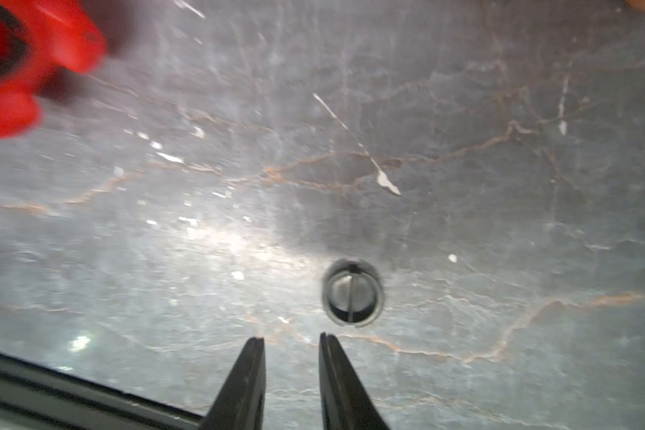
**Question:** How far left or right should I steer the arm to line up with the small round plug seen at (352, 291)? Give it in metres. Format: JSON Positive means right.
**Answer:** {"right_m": 0.036}

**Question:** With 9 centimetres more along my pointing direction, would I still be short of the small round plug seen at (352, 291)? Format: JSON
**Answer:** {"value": false}

